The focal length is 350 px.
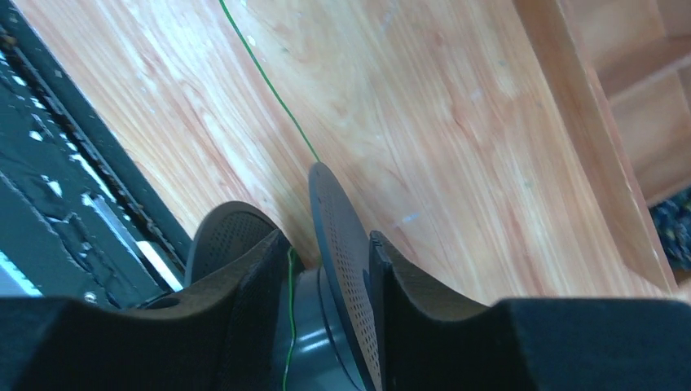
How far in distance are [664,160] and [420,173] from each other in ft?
0.644

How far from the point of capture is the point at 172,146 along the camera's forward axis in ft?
0.940

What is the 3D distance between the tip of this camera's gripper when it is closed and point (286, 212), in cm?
16.1

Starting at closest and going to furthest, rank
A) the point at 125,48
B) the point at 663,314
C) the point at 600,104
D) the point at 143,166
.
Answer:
the point at 663,314 < the point at 600,104 < the point at 125,48 < the point at 143,166

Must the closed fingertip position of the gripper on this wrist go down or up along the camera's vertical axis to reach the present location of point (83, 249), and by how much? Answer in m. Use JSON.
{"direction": "down", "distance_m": 0.031}

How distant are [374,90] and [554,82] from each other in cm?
13.7

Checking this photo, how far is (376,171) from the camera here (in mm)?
294

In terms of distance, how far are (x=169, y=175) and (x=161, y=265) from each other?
0.290 feet

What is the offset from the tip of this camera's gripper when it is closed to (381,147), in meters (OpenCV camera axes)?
(0.038, -0.058, 0.139)

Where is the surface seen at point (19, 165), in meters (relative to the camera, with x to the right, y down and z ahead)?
(-0.268, -0.023, 0.289)

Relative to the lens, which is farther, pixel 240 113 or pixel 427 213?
pixel 427 213

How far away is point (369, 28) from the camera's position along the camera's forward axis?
0.261 metres

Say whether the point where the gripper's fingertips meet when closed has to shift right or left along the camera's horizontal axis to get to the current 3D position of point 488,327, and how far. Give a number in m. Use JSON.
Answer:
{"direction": "right", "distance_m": 0.021}

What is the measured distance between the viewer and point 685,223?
0.253 metres

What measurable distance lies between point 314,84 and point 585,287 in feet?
1.025

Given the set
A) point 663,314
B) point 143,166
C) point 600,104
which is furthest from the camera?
point 143,166

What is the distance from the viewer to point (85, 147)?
0.293 meters

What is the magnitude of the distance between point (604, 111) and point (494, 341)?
264mm

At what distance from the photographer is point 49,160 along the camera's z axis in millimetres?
289

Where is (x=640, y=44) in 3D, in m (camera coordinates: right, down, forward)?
(0.226, -0.113, 0.262)

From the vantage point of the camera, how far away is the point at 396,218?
30.7cm

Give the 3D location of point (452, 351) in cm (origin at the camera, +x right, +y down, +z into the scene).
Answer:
(1.5, 2.1, 4.7)

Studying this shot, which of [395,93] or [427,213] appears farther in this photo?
[427,213]

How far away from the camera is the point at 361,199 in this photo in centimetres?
30.1

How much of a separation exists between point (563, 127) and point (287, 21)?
23.5 cm

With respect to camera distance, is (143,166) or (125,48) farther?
(143,166)

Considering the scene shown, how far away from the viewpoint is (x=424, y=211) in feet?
1.001
